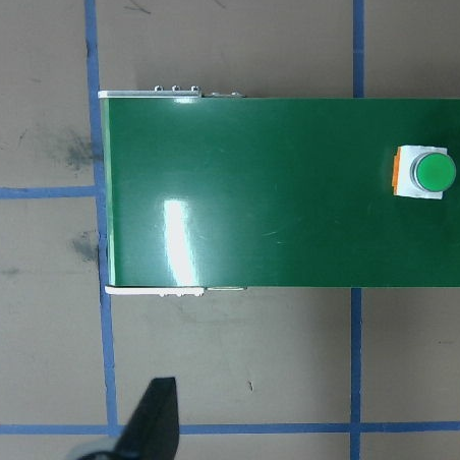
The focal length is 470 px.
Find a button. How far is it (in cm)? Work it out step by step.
Location: (430, 170)
Endpoints: (413, 171), (455, 171)
Size in the image = 455 − 413 = 42 px
Actual size ≈ 2.9 cm
Distance = focal length × actual size ÷ size in the image = 470 × 2.9 ÷ 42 = 32.5 cm
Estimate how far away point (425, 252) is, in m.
0.38
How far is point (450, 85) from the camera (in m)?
0.43
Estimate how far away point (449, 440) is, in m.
0.47
